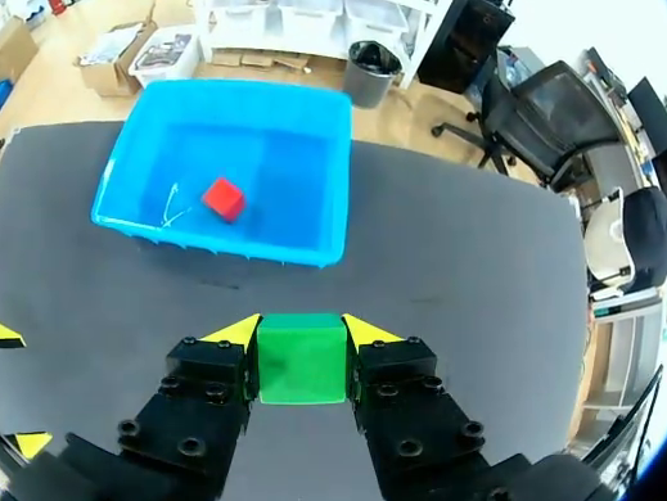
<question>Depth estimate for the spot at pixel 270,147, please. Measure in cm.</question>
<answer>~28.3 centimeters</answer>
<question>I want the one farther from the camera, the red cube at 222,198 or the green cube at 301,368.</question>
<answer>The red cube</answer>
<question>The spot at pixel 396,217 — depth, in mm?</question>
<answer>~294 millimeters</answer>
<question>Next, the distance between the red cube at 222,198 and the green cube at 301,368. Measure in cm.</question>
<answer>~18.6 centimeters</answer>
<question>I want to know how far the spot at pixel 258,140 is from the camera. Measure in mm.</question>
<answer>~282 millimeters</answer>
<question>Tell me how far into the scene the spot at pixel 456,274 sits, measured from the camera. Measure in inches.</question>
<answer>~11.5 inches</answer>
